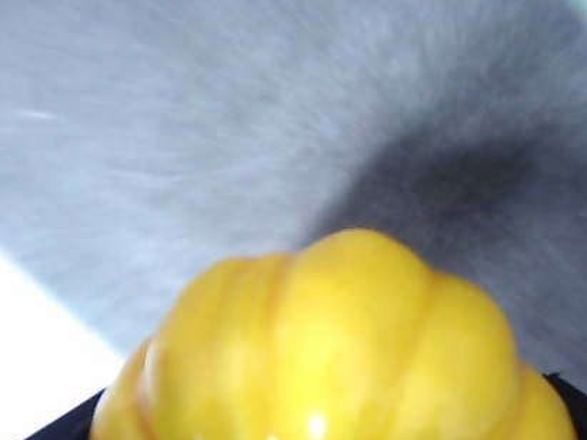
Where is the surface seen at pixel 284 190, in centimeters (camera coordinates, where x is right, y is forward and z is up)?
(-0.2, 16.1, 0.7)

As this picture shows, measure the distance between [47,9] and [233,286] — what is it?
105 mm

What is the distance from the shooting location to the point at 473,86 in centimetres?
14.3

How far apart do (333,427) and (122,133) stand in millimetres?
115

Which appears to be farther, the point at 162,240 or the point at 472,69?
the point at 162,240

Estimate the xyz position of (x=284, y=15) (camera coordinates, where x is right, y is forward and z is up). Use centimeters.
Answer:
(-0.2, 14.7, 4.6)

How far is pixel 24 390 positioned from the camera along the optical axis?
0.201 metres

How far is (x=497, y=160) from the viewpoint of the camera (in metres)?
0.147

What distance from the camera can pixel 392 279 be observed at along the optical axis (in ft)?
0.276

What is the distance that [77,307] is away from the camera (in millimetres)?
186

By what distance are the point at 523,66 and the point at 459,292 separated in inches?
2.80

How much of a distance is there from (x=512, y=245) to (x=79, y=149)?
11.1cm

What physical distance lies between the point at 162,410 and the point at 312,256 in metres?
0.027

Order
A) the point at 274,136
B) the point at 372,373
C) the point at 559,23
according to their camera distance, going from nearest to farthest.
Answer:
the point at 372,373
the point at 559,23
the point at 274,136

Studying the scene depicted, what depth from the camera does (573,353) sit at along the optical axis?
0.520ft

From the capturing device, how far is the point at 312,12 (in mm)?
145

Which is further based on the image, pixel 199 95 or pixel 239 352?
pixel 199 95

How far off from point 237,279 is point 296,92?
0.075 metres

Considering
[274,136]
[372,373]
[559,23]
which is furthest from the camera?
[274,136]

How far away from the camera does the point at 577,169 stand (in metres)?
0.143

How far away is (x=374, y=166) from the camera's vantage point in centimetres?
15.4

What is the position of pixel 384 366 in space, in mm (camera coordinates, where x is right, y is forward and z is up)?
(11, 75, -17)

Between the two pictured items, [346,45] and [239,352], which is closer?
[239,352]
